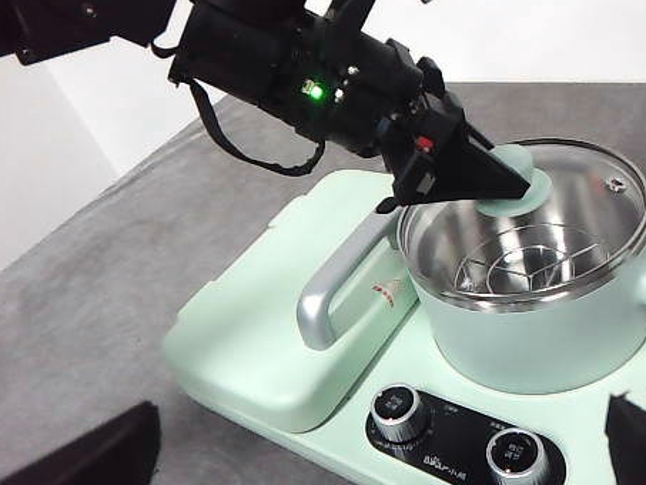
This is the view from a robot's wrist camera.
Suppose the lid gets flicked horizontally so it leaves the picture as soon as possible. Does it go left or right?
right

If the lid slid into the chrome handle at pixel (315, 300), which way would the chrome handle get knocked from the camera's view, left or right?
left

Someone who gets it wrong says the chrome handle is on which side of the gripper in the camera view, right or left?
right

